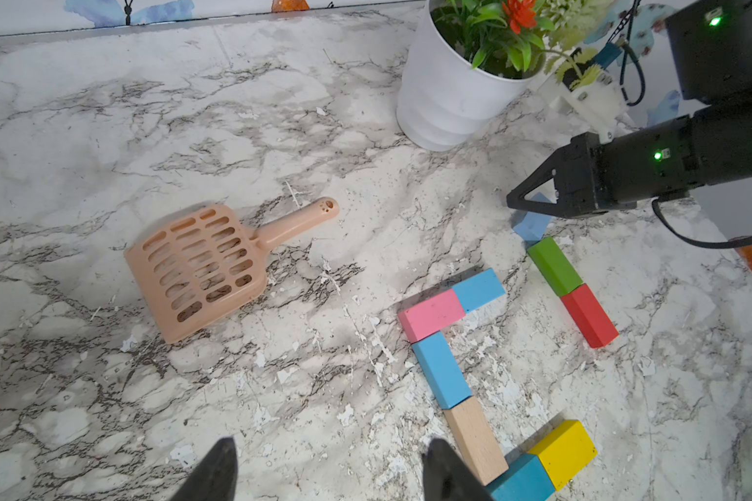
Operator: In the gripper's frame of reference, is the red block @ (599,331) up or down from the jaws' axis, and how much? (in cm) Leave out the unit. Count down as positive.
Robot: 13.0
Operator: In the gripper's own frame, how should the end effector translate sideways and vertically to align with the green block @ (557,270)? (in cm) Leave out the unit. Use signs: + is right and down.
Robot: [25.5, 8.3]
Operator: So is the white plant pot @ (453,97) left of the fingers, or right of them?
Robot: right
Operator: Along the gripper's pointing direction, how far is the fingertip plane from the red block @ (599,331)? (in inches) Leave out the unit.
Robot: 8.7
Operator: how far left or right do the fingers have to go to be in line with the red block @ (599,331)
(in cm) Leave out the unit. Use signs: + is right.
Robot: 28.9
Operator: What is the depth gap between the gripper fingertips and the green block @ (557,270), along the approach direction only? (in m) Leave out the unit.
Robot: 0.262
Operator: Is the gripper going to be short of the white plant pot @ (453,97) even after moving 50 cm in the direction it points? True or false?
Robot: false
